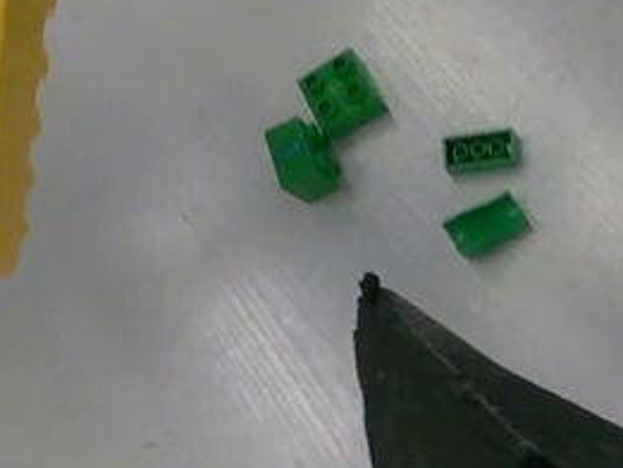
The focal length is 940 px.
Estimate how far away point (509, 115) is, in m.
0.431
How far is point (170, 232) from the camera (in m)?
0.508
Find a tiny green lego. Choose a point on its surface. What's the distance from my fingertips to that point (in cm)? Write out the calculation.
Where the fingertips would meet: at (145, 305), depth: about 14.9 cm
Tiny green lego: at (342, 96), depth: about 45.6 cm
Forward = object depth - fingertip depth = 45.6 - 14.9 = 30.7 cm
Right of the fingertips: about 8.5 cm
Down from the fingertips: about -6.3 cm
Total distance = sqrt(forward^2 + right^2 + down^2) = sqrt(30.7^2 + 8.5^2 + (-6.3)^2) = 32.5 cm
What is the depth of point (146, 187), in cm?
52.3
